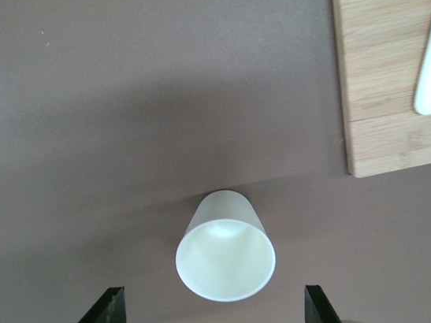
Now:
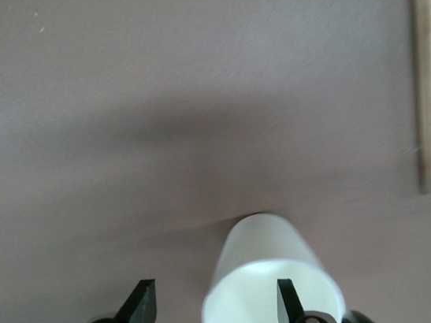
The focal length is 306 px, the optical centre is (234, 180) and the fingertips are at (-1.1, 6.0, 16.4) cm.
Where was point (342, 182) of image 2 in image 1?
[286, 165]
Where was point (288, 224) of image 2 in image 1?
[244, 198]
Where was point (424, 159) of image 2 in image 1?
[346, 148]
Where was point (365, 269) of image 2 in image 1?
[305, 234]
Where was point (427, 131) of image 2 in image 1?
[347, 126]
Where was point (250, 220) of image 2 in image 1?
[215, 195]
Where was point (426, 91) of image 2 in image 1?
[345, 96]
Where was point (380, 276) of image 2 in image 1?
[316, 239]
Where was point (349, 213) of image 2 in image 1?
[292, 189]
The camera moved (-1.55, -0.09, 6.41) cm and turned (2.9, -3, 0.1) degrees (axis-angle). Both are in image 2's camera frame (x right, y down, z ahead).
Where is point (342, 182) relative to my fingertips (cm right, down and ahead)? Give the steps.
Same point in image 1: (286, 165)
Lens distortion: small
With the camera's turn undone = (286, 165) rotated by (-2.9, 3, -0.1) degrees = (303, 180)
Parallax in x = 303 - 342 = -39 px
Pixels from centre = 303 - 234 = 69 px
Depth = (focal length * move right - pixels from centre * move ahead) / parallax = (306 * (-1.55) - 69 * 6.41) / (-39) = (-474.3 - 442.29) / (-39) = -916.59 / (-39) = 23.5 cm
Right of the camera = (x - centre x) * depth / focal length = (342 - 234) * 23.5 / 306 = 8.3 cm
Down from the camera = (y - centre y) * depth / focal length = (182 - 180) * 23.5 / 306 = 0.2 cm
From the fingertips = (right, down, depth) - fingertips = (8.3, 0.2, 23.5) - (-1.1, 6.0, 16.4) = (9.4, -5.8, 7.1) cm
If I closed now, would that point be between the fingertips? no
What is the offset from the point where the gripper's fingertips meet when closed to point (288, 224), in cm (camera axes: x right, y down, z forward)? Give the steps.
Same point in image 1: (244, 198)
Lens distortion: small
With the camera's turn undone = (244, 198) rotated by (-2.9, 3, -0.1) degrees = (260, 214)
Parallax in x = 260 - 288 = -28 px
Pixels from centre = 260 - 234 = 26 px
Depth = (focal length * move right - pixels from centre * move ahead) / parallax = (306 * (-1.55) - 26 * 6.41) / (-28) = (-474.3 - 166.66) / (-28) = -640.96 / (-28) = 22.9 cm
Right of the camera = (x - centre x) * depth / focal length = (288 - 234) * 22.9 / 306 = 4.0 cm
Down from the camera = (y - centre y) * depth / focal length = (224 - 180) * 22.9 / 306 = 3.3 cm
From the fingertips = (right, down, depth) - fingertips = (4.0, 3.3, 22.9) - (-1.1, 6.0, 16.4) = (5.1, -2.7, 6.5) cm
If I closed now, would that point be between the fingertips? no
